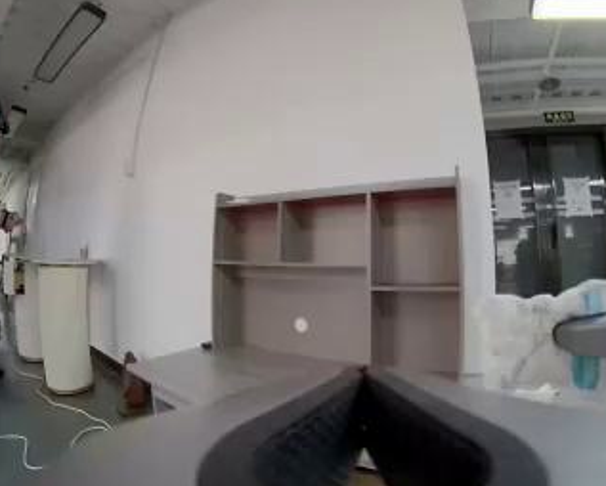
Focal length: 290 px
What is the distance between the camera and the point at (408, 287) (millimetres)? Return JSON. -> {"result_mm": 724}
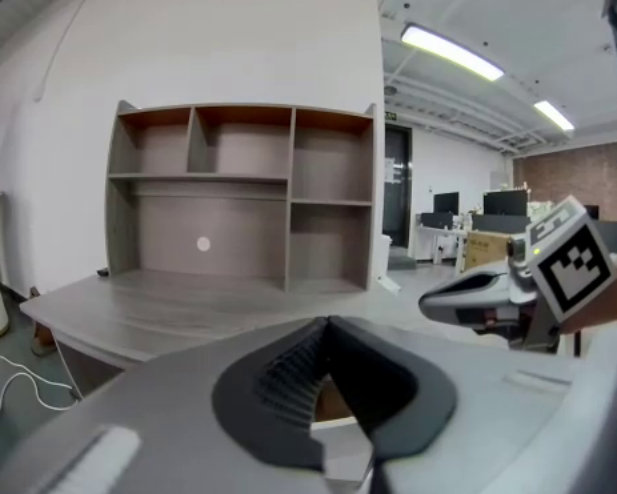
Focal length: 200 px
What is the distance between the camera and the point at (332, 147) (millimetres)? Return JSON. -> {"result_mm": 647}
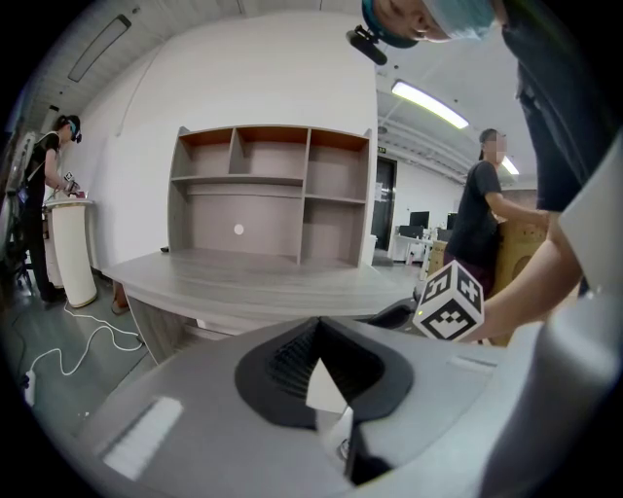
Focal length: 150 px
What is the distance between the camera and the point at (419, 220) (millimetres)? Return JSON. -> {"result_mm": 2672}
